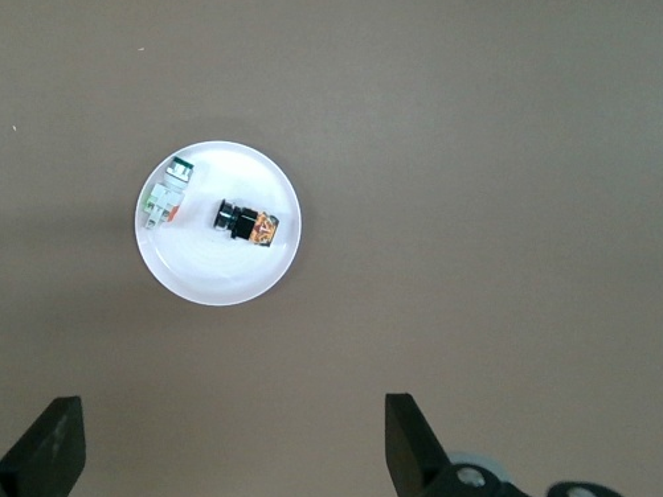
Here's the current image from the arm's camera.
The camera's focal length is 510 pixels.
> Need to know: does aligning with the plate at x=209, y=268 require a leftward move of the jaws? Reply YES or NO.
YES
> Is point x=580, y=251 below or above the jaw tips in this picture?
Point x=580, y=251 appears above the jaw tips in the picture.
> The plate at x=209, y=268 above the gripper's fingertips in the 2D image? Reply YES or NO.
YES.
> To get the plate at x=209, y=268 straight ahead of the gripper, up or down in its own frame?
Move the gripper down.
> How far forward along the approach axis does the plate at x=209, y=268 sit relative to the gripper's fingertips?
I'd say 16.8 inches.
